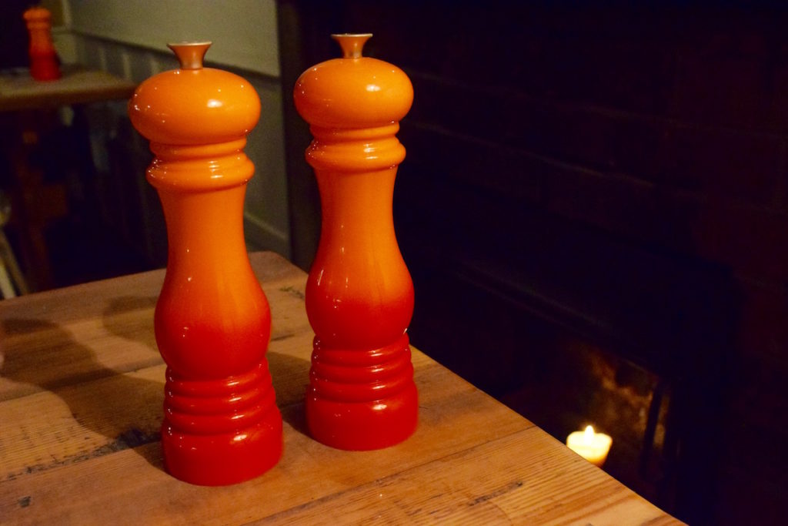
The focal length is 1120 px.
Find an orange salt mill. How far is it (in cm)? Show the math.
Position in the image: (207, 276)
Opposite edges: (188, 42), (226, 481)
Size in pixels = sqrt((226 - 188)**2 + (481 - 42)**2) = 441 px
Real size ~ 20.5 cm
Distance = focal length * real size / size in pixels = 1120 * 20.5 / 441 = 52.1 cm
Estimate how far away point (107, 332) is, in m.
0.677
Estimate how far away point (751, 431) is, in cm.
75.9
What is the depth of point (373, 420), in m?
0.556
